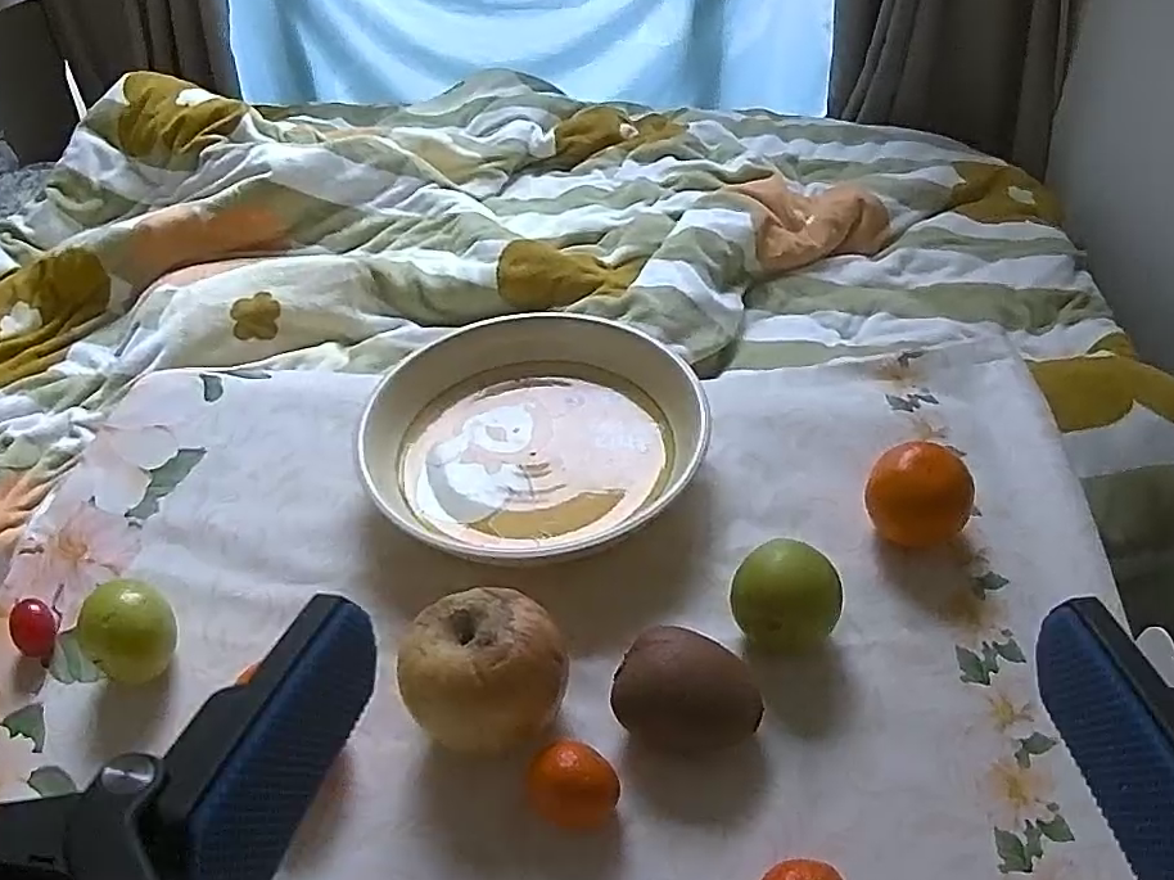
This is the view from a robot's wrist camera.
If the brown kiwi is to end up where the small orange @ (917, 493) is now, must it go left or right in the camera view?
right
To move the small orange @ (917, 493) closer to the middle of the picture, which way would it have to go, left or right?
left
